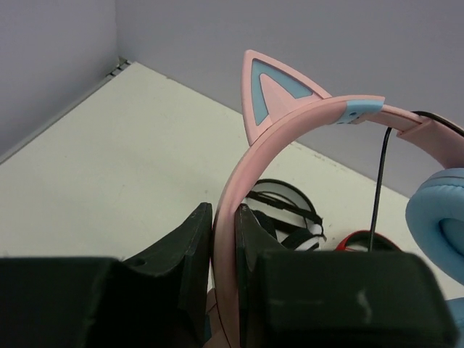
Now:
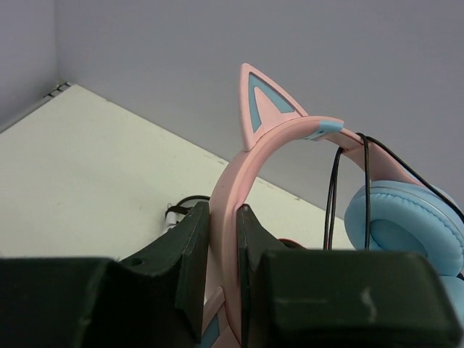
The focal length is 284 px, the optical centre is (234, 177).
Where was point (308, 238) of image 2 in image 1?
[391, 230]
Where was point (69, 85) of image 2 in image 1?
[129, 63]
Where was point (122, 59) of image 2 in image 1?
[182, 29]
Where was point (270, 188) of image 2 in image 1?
[344, 171]
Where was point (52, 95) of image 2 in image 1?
[113, 74]
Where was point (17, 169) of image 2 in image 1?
[82, 149]
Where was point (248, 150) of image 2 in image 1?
moved
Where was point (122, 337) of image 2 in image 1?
on the gripper
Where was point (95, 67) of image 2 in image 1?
[154, 42]
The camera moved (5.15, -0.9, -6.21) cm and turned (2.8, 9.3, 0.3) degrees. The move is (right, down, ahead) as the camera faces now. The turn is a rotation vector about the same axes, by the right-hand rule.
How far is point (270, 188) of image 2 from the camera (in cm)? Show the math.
In image 1: (344, 171)
Lens distortion: small
Corrected for the turn = (344, 171) rotated by (-2.8, -9.3, -0.3) degrees = (294, 184)
Disparity in x = 294 - 270 = 24 px
Pixels from centre = 294 - 234 = 60 px
Depth = (focal length × move right - pixels from centre × move ahead) / disparity = (284 × 5.15 - 60 × (-6.21)) / 24 = (1462.6 - (-372.6)) / 24 = 1835.2 / 24 = 76.5 cm
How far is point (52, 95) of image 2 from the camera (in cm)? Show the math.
In image 1: (113, 74)
Lens distortion: small
Corrected for the turn = (113, 74) rotated by (-2.8, -9.3, -0.3) degrees = (56, 82)
Disparity in y = 82 - 95 = -13 px
Pixels from centre = 82 - 177 = -95 px
Depth = (focal length × move down - pixels from centre × move ahead) / disparity = (284 × (-0.9) - (-95) × (-6.21)) / (-13) = (-255.6 - 589.95) / (-13) = -845.55 / (-13) = 65.0 cm
